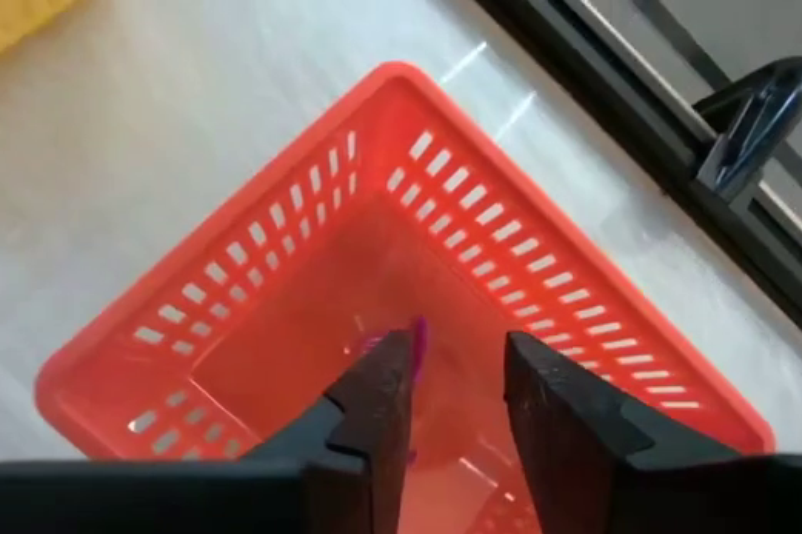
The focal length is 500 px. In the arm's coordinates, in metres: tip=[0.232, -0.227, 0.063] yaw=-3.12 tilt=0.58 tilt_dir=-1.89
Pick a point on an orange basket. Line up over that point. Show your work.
Orange basket: at (240, 308)
Going straight down, the gripper lands at: (409, 364)
Error right in the image: about -0.057 m
Error up in the image: about 0.016 m
Image right, in the arm's axes = (cos(yaw), sin(yaw)) = (cos(-3.12), sin(-3.12)) = (-1.000, -0.022)
Image up, in the arm's axes = (-sin(yaw), cos(yaw)) = (0.022, -1.000)
Move = error right * image right + error up * image up = -0.057 * (-1.000, -0.022) + 0.016 * (0.022, -1.000) = (0.057, -0.015) m
Target = tip + move = (0.232, -0.227) + (0.057, -0.015) = (0.289, -0.242) m
Distance to move = sqrt(0.057^2 + (-0.015)^2) = 0.059 m
Lined up before the move (within 0.02 m)? 0.059 >= 0.02, so no
